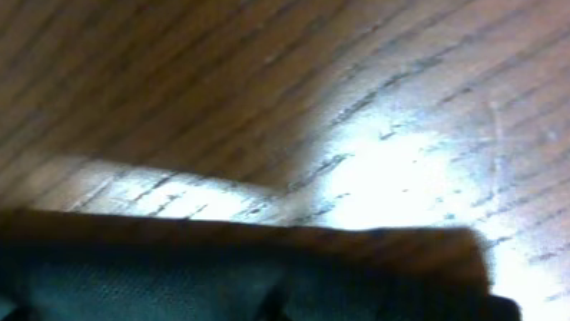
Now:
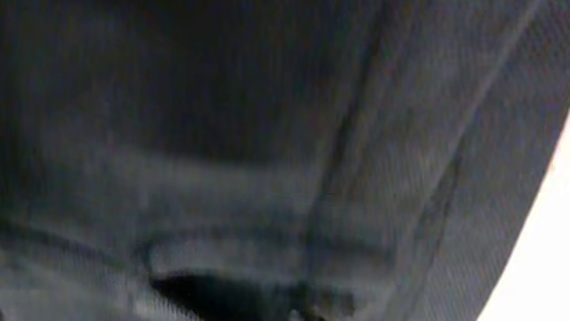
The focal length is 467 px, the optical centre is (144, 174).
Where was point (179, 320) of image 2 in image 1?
out of view
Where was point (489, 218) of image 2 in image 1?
out of view
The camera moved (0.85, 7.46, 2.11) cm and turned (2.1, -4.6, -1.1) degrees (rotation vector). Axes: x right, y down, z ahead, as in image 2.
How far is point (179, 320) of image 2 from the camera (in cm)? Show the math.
Match in image 1: out of view, so can't triangulate
Depth ~ 11.9 cm
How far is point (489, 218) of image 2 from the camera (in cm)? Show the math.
Match in image 1: out of view, so can't triangulate
Depth ~ 9.2 cm
